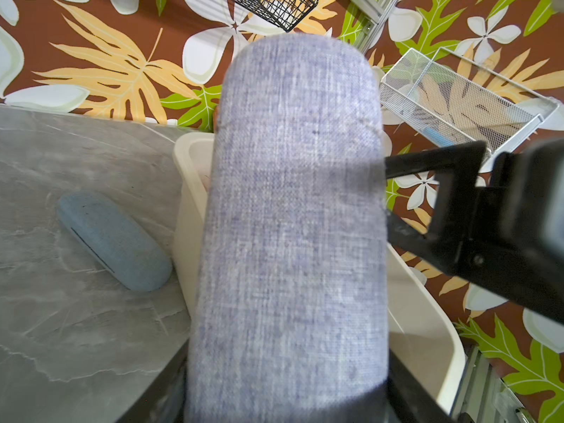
The blue case located at (112, 239) or pixel (69, 29): which one is nearer the camera?
the blue case located at (112, 239)
What's the range from the camera to pixel (392, 321)?
0.315 m
What's the range from the camera to pixel (75, 202)?
0.296 m
how far away is the blue case located at (112, 239) from pixel (69, 29)
0.332 m
the depth at pixel (32, 172)?
0.326 m
In this picture, how far from the camera is pixel (192, 41)?
0.465 m
